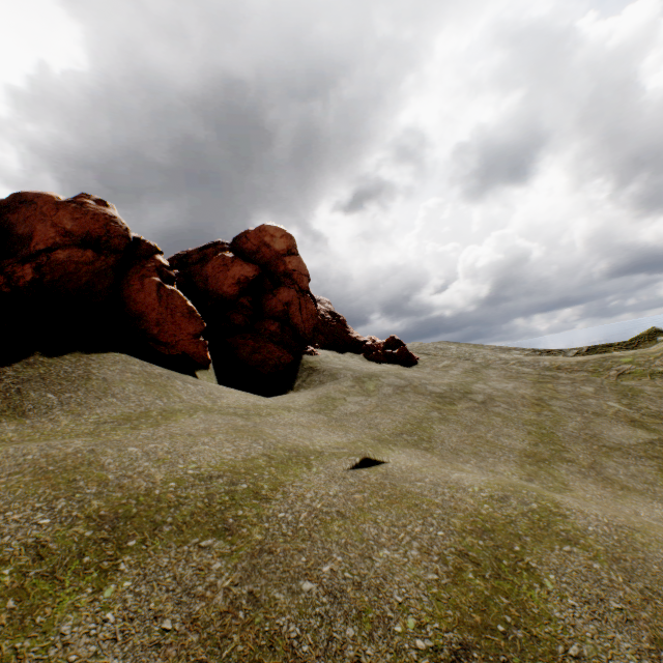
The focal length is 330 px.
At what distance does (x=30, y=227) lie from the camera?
981cm

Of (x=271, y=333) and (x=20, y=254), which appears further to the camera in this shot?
(x=271, y=333)

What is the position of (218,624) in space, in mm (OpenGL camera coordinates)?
(-952, -2457, -2783)

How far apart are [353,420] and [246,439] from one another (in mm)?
4623

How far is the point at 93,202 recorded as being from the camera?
10773 millimetres

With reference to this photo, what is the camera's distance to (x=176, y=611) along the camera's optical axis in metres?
2.85

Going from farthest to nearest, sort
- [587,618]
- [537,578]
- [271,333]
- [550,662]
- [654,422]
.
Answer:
[271,333], [654,422], [537,578], [587,618], [550,662]

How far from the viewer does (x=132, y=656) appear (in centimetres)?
249

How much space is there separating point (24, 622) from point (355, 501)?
3.39 metres

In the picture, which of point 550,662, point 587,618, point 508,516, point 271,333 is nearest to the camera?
point 550,662

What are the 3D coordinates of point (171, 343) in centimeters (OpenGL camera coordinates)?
(-528, -39, -1095)

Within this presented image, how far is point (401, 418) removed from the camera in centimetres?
1091

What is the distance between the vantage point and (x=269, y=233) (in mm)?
19953

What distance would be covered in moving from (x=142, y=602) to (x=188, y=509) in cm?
106

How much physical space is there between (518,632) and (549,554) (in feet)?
4.49

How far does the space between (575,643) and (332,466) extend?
3455 mm

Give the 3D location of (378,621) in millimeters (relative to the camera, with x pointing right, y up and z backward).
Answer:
(423, -2596, -2973)

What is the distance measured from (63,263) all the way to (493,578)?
12.0 metres

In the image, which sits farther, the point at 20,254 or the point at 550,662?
the point at 20,254

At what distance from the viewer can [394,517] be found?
4391 millimetres

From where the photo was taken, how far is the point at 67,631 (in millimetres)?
2578

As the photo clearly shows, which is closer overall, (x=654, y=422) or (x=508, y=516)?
(x=508, y=516)

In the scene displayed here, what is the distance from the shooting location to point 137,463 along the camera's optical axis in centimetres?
457
